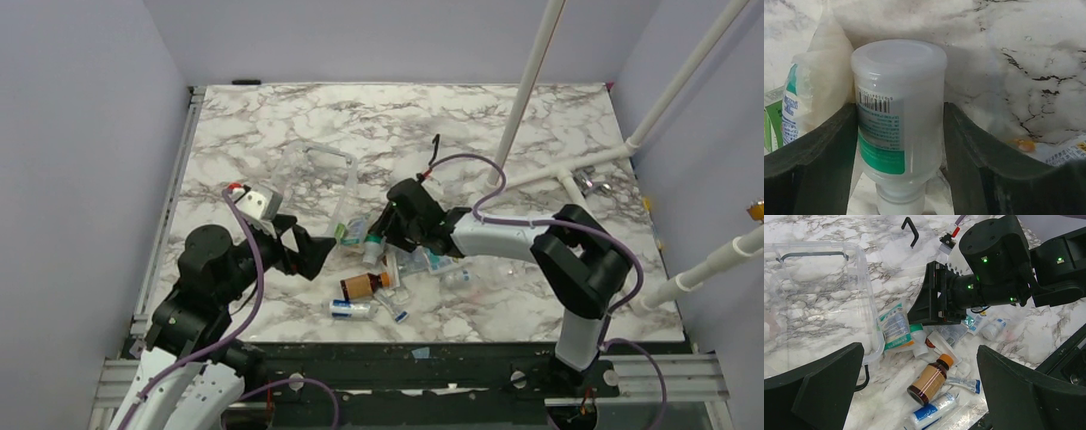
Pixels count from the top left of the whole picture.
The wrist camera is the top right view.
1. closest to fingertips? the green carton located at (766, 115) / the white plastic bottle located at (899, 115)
white plastic bottle
